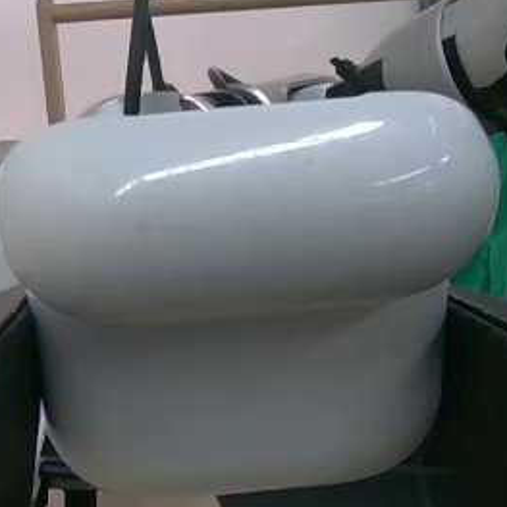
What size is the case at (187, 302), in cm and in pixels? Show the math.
Actual size ~ 4.7 cm
Edges: (33, 314), (448, 282)
Size in pixels = sqrt((448 - 33)**2 + (314 - 282)**2) = 416 px
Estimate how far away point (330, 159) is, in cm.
7.5
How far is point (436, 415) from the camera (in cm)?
9.7
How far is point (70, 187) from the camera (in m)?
0.076
